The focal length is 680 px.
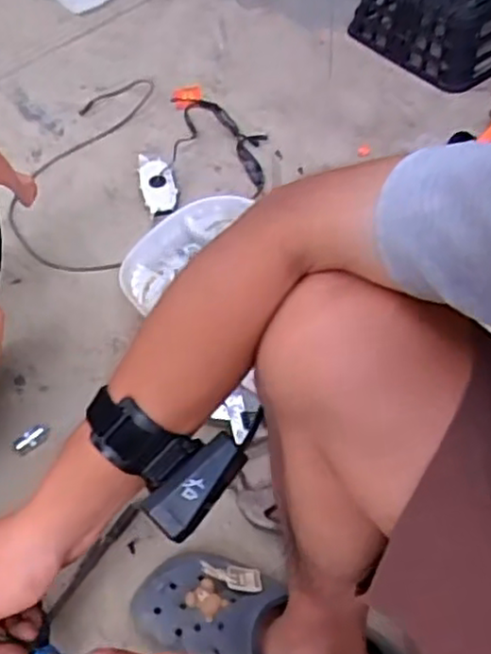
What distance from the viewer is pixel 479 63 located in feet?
4.15

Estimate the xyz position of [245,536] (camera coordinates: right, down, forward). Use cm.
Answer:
(-0.1, 22.6, 72.1)

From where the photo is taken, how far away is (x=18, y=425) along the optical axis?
85.2 cm

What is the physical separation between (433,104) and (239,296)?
1.01 meters

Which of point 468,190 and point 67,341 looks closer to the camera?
point 468,190

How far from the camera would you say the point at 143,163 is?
3.848ft

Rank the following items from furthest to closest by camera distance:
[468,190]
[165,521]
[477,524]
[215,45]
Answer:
[215,45] → [165,521] → [477,524] → [468,190]

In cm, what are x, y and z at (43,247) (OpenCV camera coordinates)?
(-31.2, -12.2, 106.7)

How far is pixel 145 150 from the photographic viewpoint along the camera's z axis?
1.22 meters

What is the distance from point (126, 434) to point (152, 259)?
2.105 feet

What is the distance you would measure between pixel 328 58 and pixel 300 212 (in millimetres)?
1135

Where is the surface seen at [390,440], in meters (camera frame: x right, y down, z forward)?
(0.074, 0.058, 0.346)

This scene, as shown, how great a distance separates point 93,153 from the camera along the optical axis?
1.23m

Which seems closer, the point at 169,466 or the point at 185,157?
the point at 169,466

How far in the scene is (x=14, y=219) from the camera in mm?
1105

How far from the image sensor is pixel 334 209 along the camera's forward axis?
0.36 meters

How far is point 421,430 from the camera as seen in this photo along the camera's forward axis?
1.121ft

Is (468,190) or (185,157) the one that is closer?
(468,190)

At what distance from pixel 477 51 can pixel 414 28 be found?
0.14 meters

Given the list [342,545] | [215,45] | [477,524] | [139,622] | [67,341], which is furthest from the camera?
[215,45]

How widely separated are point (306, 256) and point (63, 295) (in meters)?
0.70

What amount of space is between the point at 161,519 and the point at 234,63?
1.18m

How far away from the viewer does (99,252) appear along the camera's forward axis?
106.5cm
